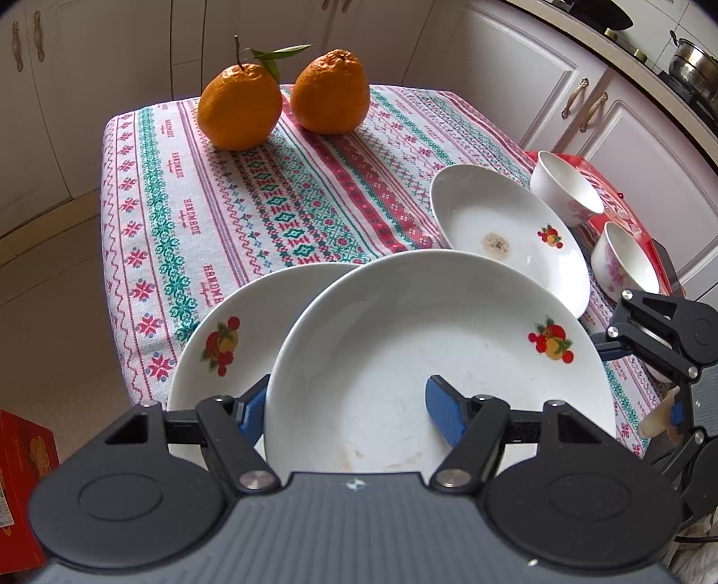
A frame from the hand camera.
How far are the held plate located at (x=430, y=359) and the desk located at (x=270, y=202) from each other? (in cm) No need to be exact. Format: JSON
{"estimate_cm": 17}
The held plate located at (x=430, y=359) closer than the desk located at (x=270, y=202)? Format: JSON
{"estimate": true}
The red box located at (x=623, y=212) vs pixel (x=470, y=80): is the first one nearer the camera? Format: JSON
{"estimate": true}
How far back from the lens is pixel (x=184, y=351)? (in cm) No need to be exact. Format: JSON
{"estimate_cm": 14}
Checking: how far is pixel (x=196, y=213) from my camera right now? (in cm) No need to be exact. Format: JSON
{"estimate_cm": 23}
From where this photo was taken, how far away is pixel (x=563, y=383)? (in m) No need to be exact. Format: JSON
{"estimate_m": 0.16}
